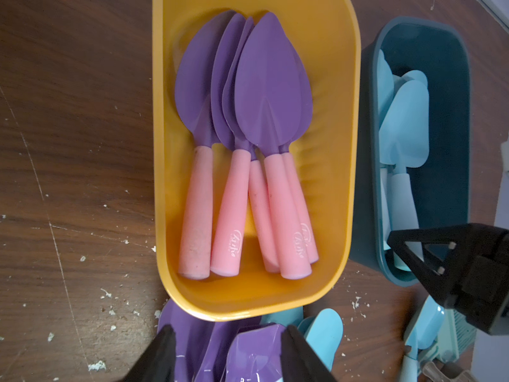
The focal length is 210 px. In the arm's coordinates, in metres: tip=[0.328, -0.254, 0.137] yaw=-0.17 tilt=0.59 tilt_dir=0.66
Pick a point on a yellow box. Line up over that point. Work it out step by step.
Yellow box: at (320, 23)
Where the gripper would land: (186, 268)
Error right in the image ≈ 0.123 m
Error up in the image ≈ 0.196 m
Image right, in the arm's axes = (cos(yaw), sin(yaw)) = (cos(-0.17), sin(-0.17)) = (0.986, -0.169)
Image up, in the arm's axes = (-sin(yaw), cos(yaw)) = (0.169, 0.986)
Move = error right * image right + error up * image up = 0.123 * (0.986, -0.169) + 0.196 * (0.169, 0.986) = (0.154, 0.172) m
New position = tip + move = (0.328, -0.254) + (0.154, 0.172) = (0.482, -0.082) m
Distance to move = sqrt(0.154^2 + 0.172^2) = 0.231 m
Lined up to begin with (within 0.02 m)? 0.231 >= 0.02, so no
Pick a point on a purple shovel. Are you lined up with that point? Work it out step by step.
Purple shovel: at (193, 80)
Where the gripper would land: (186, 268)
Error right in the image ≈ 0.013 m
Error up in the image ≈ 0.141 m
Image right, in the arm's axes = (cos(yaw), sin(yaw)) = (cos(-0.17), sin(-0.17)) = (0.986, -0.169)
Image up, in the arm's axes = (-sin(yaw), cos(yaw)) = (0.169, 0.986)
Move = error right * image right + error up * image up = 0.013 * (0.986, -0.169) + 0.141 * (0.169, 0.986) = (0.037, 0.137) m
New position = tip + move = (0.328, -0.254) + (0.037, 0.137) = (0.365, -0.117) m
Distance to move = sqrt(0.037^2 + 0.137^2) = 0.142 m
Lined up (within 0.02 m)? 0.142 >= 0.02, so no
